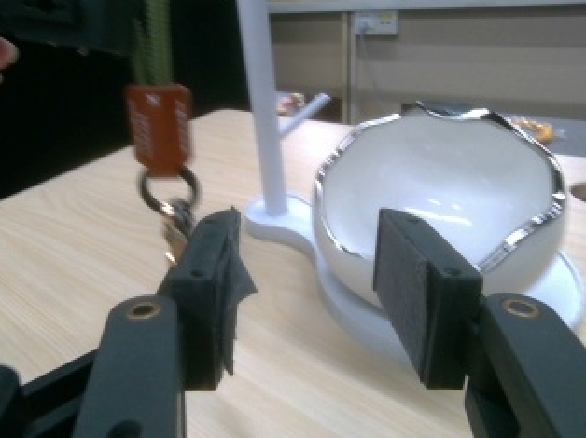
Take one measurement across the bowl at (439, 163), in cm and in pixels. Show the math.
Actual size ≈ 12.2 cm
Edges: (313, 211), (564, 189)
Size in pixels = √((564 − 313)² + (211 − 189)²) = 252 px
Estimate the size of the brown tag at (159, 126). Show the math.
Actual size ≈ 3.5 cm
Edges: (158, 87), (161, 176)
Size in pixels = √((161 − 158)² + (176 − 87)²) = 89 px
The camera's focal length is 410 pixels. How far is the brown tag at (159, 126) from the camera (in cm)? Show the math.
Depth = focal length × actual size ÷ size in pixels = 410 × 3.5 ÷ 89 = 16.1 cm
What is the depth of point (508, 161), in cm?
23.4
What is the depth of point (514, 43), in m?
1.337
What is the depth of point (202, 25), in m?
1.021
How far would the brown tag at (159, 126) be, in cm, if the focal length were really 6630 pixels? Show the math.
Depth = focal length × actual size ÷ size in pixels = 6630 × 3.5 ÷ 89 = 260.7 cm
